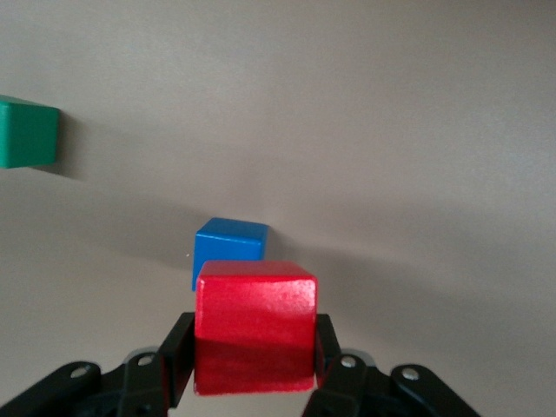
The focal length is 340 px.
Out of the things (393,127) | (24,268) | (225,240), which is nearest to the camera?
(225,240)

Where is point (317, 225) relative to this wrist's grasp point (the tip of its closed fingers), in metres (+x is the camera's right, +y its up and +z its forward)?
(0.042, 0.047, 0.119)

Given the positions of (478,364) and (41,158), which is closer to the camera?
(41,158)

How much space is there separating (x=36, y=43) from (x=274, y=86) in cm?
19.8

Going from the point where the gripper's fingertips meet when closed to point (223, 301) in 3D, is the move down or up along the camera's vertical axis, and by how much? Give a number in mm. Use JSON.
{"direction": "up", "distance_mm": 23}

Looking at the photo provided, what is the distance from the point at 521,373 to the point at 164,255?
1.091 feet

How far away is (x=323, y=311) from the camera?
0.976 feet

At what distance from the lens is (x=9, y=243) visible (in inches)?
12.16

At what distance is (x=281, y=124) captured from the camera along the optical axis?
0.884 ft

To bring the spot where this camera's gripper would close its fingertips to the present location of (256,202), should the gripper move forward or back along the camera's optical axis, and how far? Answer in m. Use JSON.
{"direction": "forward", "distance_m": 0.119}

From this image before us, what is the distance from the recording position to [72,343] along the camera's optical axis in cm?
32.4

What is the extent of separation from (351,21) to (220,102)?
0.386ft

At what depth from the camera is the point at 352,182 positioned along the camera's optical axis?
27.4 centimetres

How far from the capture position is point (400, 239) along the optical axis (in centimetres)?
28.0

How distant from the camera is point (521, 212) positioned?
26.8cm

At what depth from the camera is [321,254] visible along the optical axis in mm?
288

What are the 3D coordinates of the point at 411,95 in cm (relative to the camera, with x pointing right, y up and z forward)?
(10.1, 8.8, 25.8)

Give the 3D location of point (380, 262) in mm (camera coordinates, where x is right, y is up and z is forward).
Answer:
(85, -45, 285)

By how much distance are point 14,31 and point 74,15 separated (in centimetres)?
5.3

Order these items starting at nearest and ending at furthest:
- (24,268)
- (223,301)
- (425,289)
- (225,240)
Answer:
(223,301) < (225,240) < (425,289) < (24,268)

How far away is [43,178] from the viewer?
0.964 feet

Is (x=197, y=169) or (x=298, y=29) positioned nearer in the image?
(x=298, y=29)

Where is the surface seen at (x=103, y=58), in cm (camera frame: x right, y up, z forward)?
(-14.3, 12.3, 27.0)

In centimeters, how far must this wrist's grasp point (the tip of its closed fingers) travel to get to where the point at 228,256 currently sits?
8.6

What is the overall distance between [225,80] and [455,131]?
0.18m

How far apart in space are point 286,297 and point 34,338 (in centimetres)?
32.0
